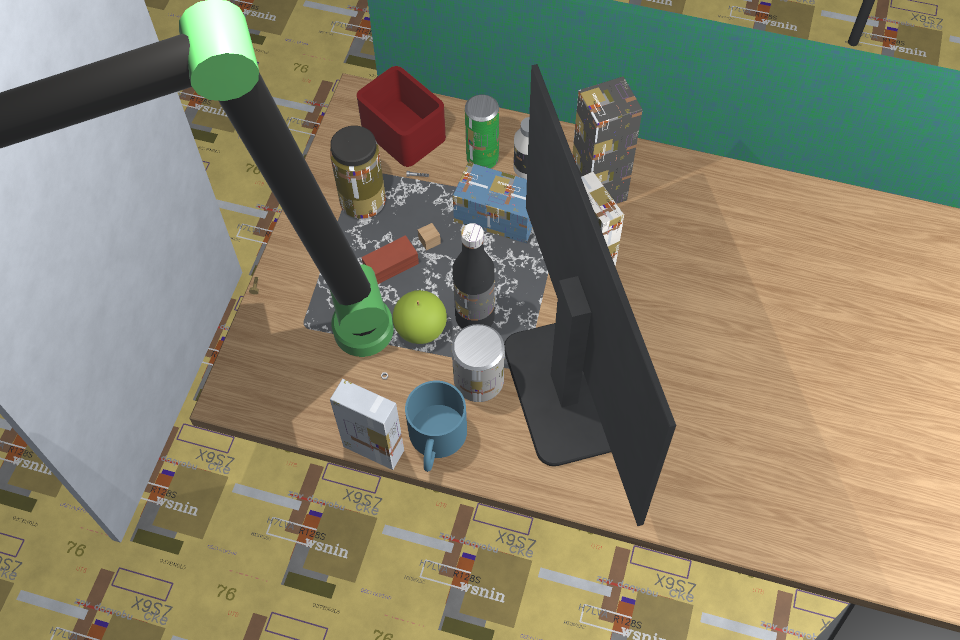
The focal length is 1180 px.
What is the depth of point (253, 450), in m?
2.597
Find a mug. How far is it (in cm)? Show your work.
Pixel: (436, 418)
Endpoints: (430, 381), (443, 457)
Apparent size = √((443 − 430)² + (457 − 381)²) = 77 px
True size ≈ 10.9 cm
Depth = focal length × true size / apparent size = 1180 × 10.9 / 77 = 167.0 cm
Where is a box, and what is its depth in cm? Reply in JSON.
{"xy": [368, 424], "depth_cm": 156.1}
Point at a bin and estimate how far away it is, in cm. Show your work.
Pixel: (404, 112)
Endpoints: (372, 80), (433, 148)
Apparent size = √((433 − 372)² + (148 − 80)²) = 91 px
True size ≈ 14.9 cm
Depth = focal length × true size / apparent size = 1180 × 14.9 / 91 = 193.2 cm
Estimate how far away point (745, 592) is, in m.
2.432
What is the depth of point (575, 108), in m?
2.196
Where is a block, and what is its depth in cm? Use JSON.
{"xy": [429, 236], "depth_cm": 183.3}
